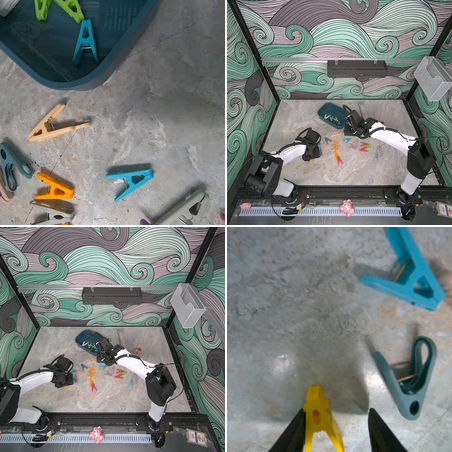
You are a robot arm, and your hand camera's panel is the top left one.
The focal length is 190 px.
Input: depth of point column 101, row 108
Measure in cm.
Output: 22.3
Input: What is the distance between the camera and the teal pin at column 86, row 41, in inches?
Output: 8.7
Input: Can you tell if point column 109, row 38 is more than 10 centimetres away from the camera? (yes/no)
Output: Yes
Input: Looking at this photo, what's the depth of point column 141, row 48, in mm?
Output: 225
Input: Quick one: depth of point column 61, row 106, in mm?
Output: 224
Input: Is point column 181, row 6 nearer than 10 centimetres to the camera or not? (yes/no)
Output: No
